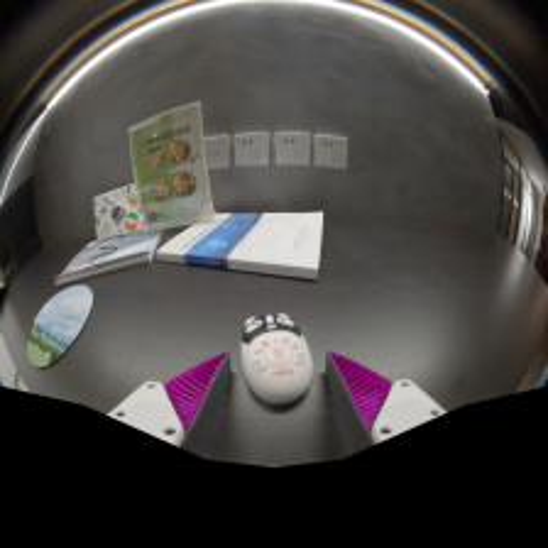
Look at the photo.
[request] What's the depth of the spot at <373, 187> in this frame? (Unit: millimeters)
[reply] 524 mm
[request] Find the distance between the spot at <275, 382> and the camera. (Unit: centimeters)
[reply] 15.1 cm
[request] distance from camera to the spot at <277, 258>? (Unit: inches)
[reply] 13.1 in
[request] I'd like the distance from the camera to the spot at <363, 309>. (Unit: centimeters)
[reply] 25.9 cm
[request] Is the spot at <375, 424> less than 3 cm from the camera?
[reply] no
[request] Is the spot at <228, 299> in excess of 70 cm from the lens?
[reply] no
